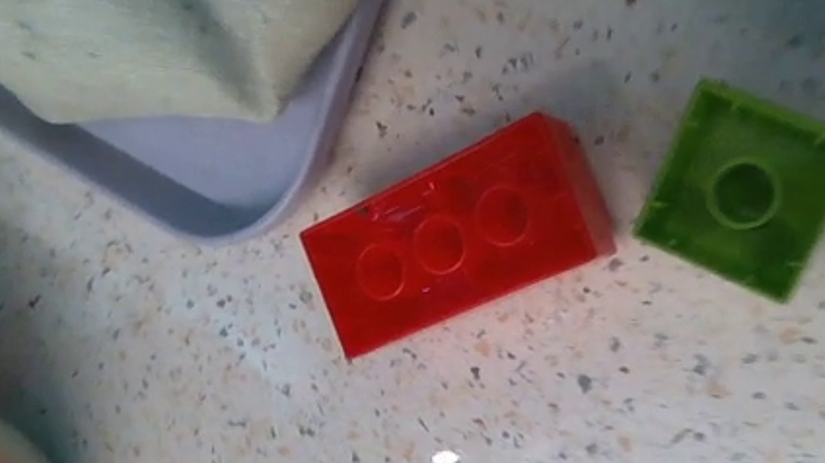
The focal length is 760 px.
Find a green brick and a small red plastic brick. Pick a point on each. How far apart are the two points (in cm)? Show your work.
Green brick: pixel (752, 178), depth ≈ 14.0 cm
Small red plastic brick: pixel (510, 213), depth ≈ 15.7 cm
Difference across the image ≈ 4.5 cm
Depth difference = 15.7 - 14.0 = 1.7 cm
Distance = √(difference across the image² + depth difference²) = √(4.5² + 1.7²) = 4.8 cm
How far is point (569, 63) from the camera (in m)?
0.170
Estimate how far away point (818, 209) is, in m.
0.136
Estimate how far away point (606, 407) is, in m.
0.178
